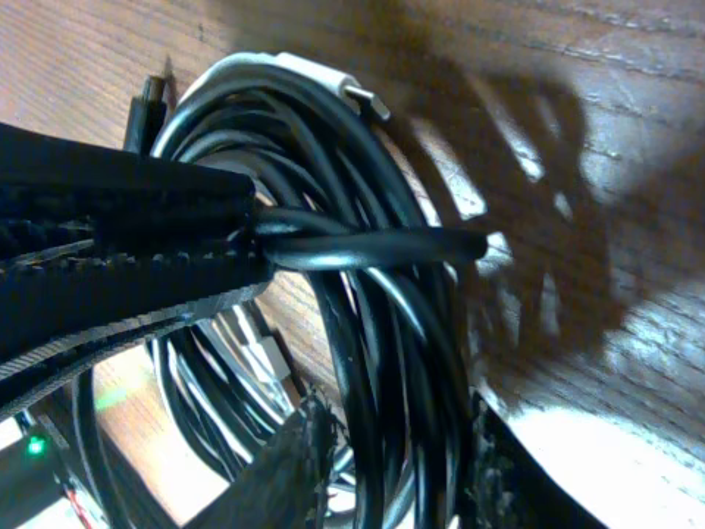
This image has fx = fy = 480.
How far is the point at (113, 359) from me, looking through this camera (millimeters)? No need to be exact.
285 millimetres
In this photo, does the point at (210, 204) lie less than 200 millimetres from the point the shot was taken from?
yes
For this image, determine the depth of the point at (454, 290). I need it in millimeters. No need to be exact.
95 millimetres
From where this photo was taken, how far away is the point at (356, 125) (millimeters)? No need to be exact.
84 millimetres
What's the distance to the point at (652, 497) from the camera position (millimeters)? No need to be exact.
83 millimetres
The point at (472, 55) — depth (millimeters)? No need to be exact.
75 millimetres
